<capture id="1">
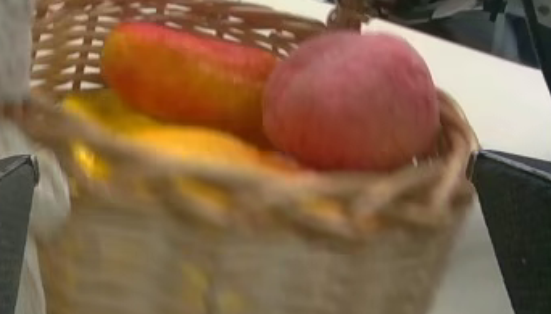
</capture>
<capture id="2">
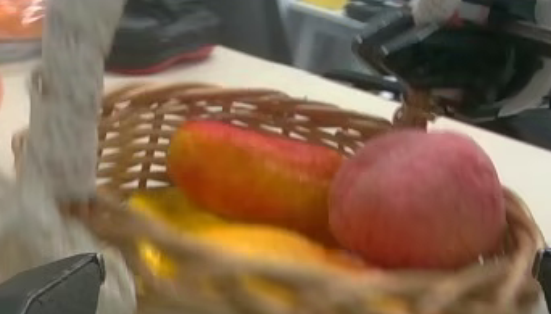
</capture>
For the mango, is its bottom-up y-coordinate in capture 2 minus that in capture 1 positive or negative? negative
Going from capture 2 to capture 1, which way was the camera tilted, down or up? down
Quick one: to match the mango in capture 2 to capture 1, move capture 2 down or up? up
